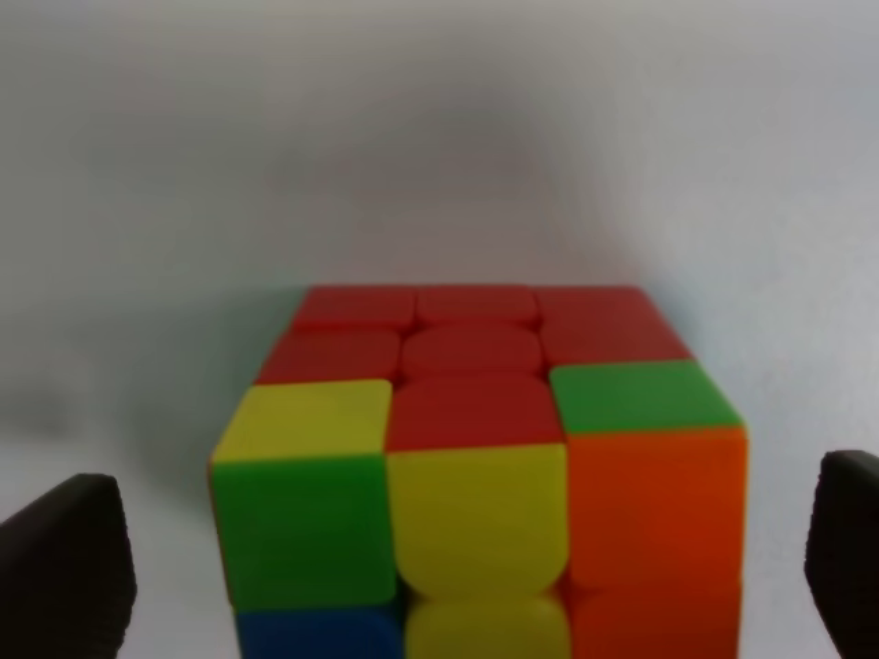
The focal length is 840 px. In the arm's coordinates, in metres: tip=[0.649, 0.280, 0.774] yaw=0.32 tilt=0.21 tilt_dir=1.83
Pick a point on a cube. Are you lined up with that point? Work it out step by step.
Cube: at (297, 456)
Spot straight below the gripper: (469, 526)
Offset right in the image: about -0.018 m
Offset up in the image: about 0.023 m
Image right, in the arm's axes = (cos(yaw), sin(yaw)) = (cos(0.32), sin(0.32)) = (0.949, 0.315)
Image up, in the arm's axes = (-sin(yaw), cos(yaw)) = (-0.315, 0.949)
Move = offset right * image right + offset up * image up = -0.018 * (0.949, 0.315) + 0.023 * (-0.315, 0.949) = (-0.024, 0.016) m
New position = tip + move = (0.649, 0.280) + (-0.024, 0.016) = (0.625, 0.296) m
Distance to move = sqrt((-0.024)^2 + 0.016^2) = 0.029 m
Lined up (within 0.02 m)? 0.029 >= 0.02, so no
